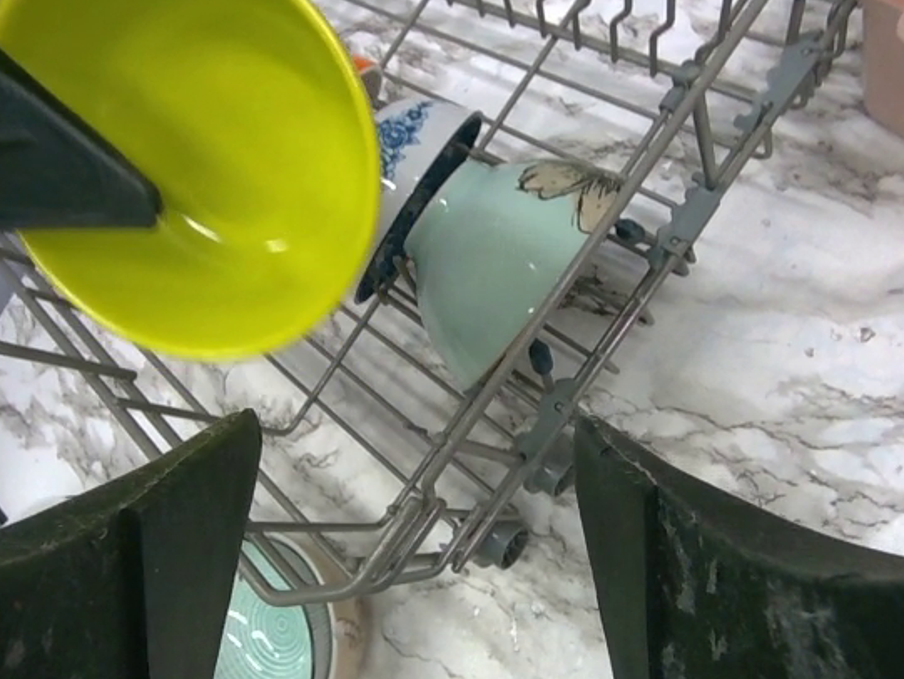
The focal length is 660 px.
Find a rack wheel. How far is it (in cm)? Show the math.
Pixel: (502, 549)
Opposite edges: (491, 566), (516, 521)
Span in the image = √((516 - 491)² + (566 - 521)²) = 51 px
Real span ≈ 2.6 cm
Distance from the camera = focal length · real span / span in the image = 660 · 2.6 / 51 = 33.6 cm
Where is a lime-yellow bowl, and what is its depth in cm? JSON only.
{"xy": [182, 47], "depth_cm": 18.6}
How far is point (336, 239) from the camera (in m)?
0.20
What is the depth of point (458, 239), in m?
0.27
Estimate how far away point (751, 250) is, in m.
0.34
